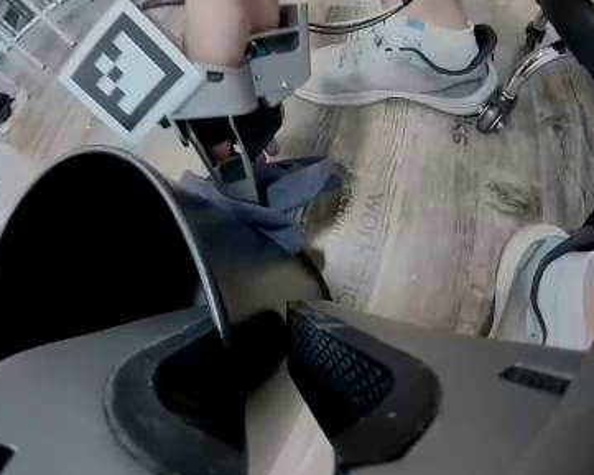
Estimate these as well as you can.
Question: Distance from camera to point 400,276 minus distance to point 218,322: what is it? Reply in plain English.
Answer: Around 0.206 m deeper.

Question: Straight-line distance, point 400,276 to the cloth seen at 278,189? Reply in plain English.
Answer: Roughly 0.180 m.

Question: i need the depth for the cloth seen at 278,189
Reply in plain English.
Answer: 0.226 m from the camera.

Question: What's the z-distance of point 208,38 from the camera? Reply in plain English.
Answer: I'd estimate 0.114 m.

